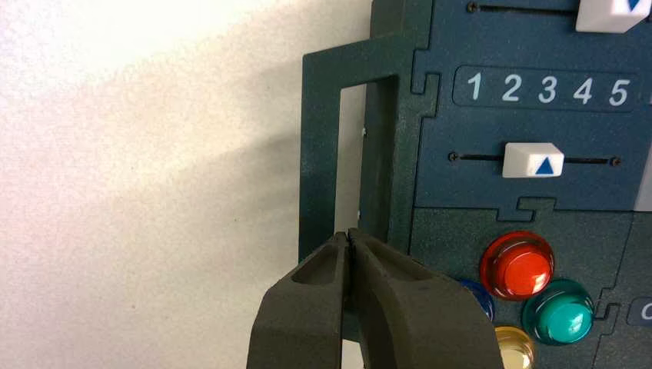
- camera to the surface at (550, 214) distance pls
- 14.3 centimeters.
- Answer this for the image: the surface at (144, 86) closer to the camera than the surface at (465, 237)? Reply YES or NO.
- NO.
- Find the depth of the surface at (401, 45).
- 12.7 centimeters.
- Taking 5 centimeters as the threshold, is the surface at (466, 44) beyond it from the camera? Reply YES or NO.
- YES.
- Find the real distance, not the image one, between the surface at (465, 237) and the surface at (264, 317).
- 10.3 centimeters.
